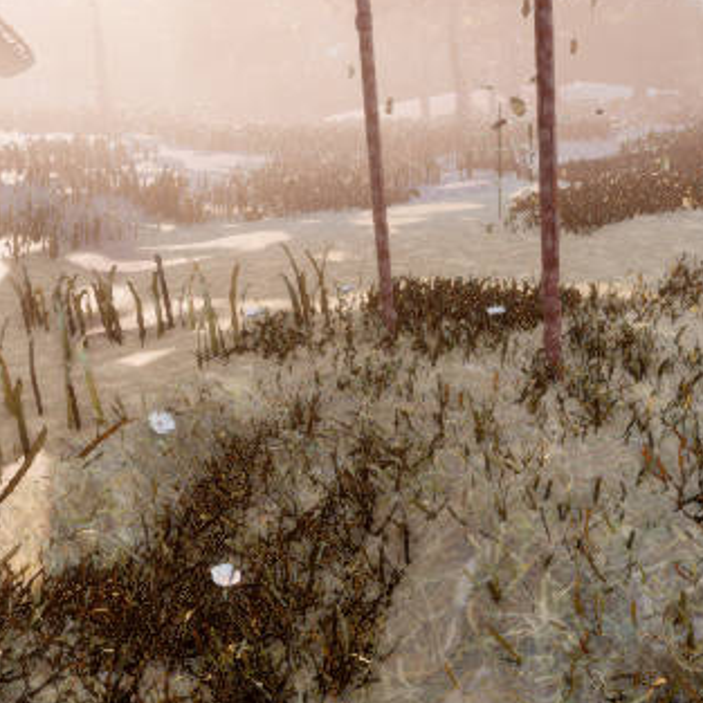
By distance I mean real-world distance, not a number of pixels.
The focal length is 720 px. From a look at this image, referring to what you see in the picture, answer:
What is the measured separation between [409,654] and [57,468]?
3468 mm

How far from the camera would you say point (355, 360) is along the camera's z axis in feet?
25.7

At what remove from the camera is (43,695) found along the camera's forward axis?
15.8ft

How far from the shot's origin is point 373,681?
485cm

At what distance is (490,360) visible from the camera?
26.6 ft

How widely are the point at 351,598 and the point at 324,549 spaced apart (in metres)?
0.54

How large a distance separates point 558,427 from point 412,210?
15.8m

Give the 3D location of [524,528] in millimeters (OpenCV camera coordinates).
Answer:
(1212, 1281, 5601)

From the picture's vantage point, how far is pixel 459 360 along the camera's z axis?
7.94m

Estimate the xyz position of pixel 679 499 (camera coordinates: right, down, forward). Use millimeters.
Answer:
(2159, 981, 5320)

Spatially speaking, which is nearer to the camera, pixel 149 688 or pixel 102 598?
pixel 149 688

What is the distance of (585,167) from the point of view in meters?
26.1

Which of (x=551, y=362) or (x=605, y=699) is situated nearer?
(x=605, y=699)

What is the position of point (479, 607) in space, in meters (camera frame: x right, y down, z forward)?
(0.83, 1.75, 5.25)

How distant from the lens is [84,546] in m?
5.62

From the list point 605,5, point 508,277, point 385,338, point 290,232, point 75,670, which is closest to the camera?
point 75,670

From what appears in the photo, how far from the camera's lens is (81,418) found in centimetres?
750

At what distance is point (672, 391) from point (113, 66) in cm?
7203

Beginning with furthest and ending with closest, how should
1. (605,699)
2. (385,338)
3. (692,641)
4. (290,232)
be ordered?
(290,232) > (385,338) > (692,641) > (605,699)

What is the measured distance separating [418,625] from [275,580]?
3.74 feet

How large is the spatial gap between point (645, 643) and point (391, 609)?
5.56 ft

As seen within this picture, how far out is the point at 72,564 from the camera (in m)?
5.99

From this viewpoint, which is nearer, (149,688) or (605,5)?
(149,688)
